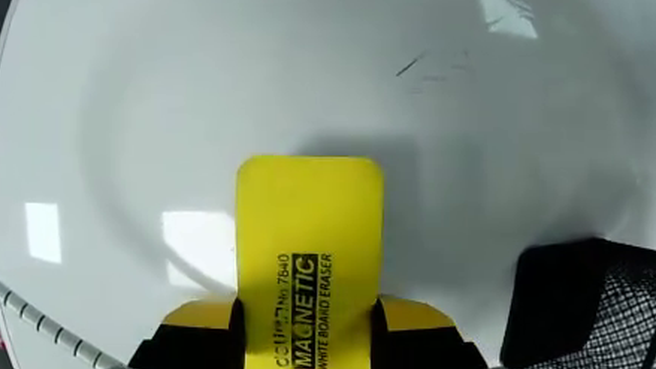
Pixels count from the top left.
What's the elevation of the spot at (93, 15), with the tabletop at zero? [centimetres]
0.0 cm.
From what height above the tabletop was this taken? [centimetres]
14.1 cm.
